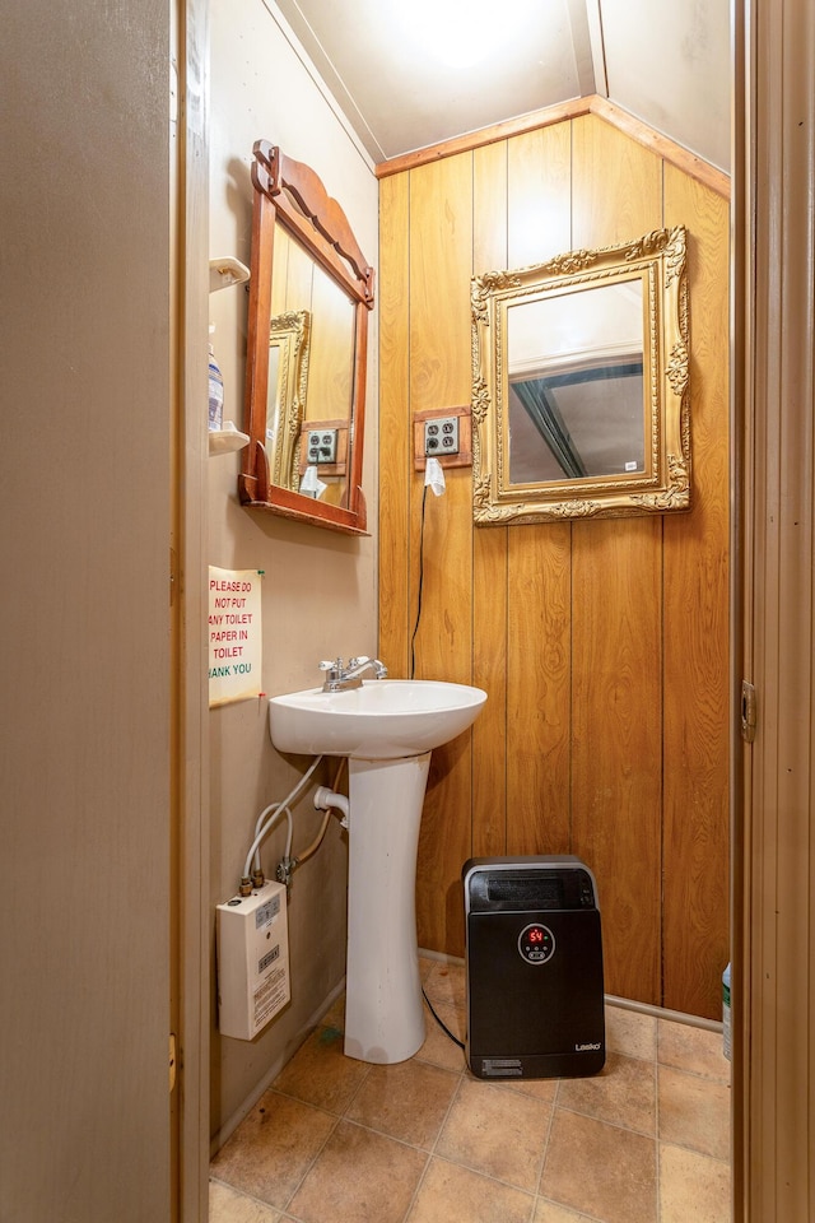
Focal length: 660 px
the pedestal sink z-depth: 1.36 m
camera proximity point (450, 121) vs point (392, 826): point (392, 826)
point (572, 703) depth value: 1.59 m
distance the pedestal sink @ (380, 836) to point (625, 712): 0.64 m
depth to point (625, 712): 1.55 m
